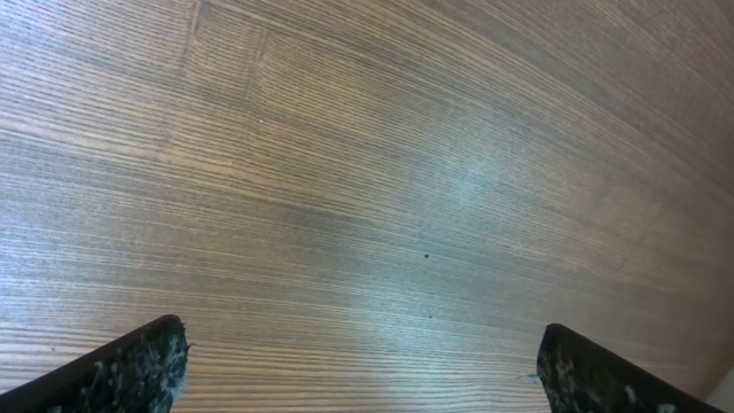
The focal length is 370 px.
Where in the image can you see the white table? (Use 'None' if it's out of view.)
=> None
How far does the table located at (379, 172) lie from the point of view of this shot? Tell me briefly. (Use 'None' if it's out of view.)
=> Somewhere near 27.5 centimeters.
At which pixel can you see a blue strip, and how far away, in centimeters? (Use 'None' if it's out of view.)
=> None
